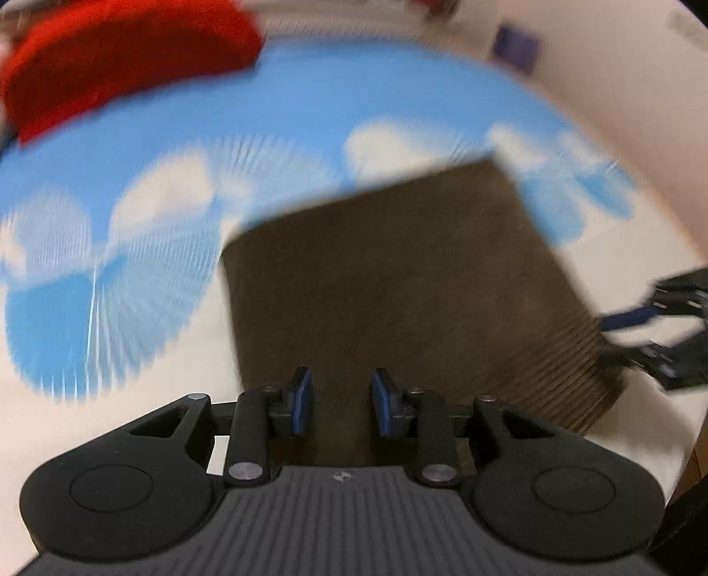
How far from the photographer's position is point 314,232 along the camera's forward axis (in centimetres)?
20.7

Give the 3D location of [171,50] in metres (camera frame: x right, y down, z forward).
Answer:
(-0.345, -0.481, 0.442)

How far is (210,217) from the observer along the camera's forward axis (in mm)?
324

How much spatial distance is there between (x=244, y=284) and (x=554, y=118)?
1.009 meters

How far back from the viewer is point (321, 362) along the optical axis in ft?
0.574

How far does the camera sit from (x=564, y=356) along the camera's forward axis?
0.189m

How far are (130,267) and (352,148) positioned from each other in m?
0.328

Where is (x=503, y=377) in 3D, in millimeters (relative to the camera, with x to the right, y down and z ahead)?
(95, 50, 178)

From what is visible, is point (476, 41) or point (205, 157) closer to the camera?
point (205, 157)

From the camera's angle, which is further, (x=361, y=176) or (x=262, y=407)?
(x=361, y=176)

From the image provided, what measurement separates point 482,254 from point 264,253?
0.146 m

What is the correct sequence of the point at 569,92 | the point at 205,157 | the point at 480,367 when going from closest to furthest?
the point at 480,367, the point at 205,157, the point at 569,92

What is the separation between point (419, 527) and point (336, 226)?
7.33 inches

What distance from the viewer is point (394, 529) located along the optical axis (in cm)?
4.5

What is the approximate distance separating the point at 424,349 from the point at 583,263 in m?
0.350

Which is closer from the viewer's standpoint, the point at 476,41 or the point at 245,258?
the point at 245,258

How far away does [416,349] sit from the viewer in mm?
179

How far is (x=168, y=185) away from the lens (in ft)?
1.133

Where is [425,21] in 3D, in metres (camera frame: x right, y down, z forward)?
(0.341, -1.177, 1.021)

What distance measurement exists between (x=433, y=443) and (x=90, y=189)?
482 mm

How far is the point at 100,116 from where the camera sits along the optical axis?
1.464 ft

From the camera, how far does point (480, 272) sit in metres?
0.206

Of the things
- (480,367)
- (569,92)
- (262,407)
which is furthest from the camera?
(569,92)
